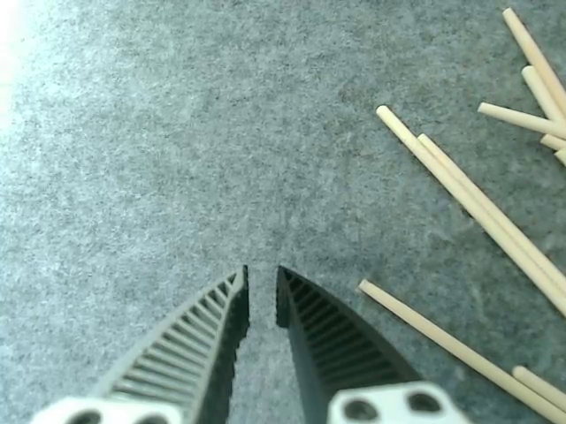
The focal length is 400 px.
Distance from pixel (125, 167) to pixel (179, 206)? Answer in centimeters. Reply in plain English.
I get 3.7 centimetres.
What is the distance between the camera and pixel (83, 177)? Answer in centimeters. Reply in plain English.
The camera is 20.5 centimetres from pixel (83, 177).
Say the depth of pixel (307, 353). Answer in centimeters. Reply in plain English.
About 9.6 centimetres.
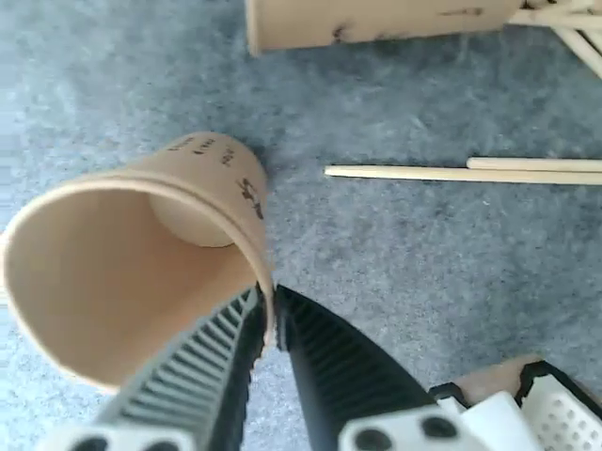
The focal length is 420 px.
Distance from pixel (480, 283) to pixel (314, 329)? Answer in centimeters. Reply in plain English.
I get 14.7 centimetres.
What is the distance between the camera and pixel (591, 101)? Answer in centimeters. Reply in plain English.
The camera is 19.1 centimetres from pixel (591, 101).
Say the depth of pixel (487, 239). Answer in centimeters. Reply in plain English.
About 21.6 centimetres.
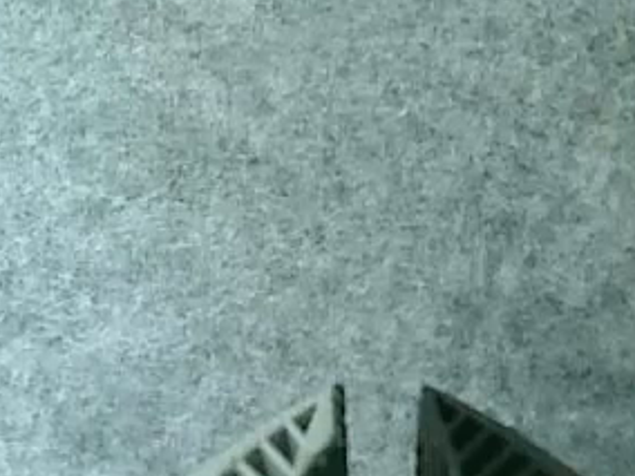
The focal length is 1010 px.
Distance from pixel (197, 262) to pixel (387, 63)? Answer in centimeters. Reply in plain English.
I get 5.4 centimetres.
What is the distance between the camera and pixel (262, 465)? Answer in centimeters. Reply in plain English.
The camera is 11.9 centimetres from pixel (262, 465).
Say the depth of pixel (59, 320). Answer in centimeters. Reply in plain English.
About 20.4 centimetres.
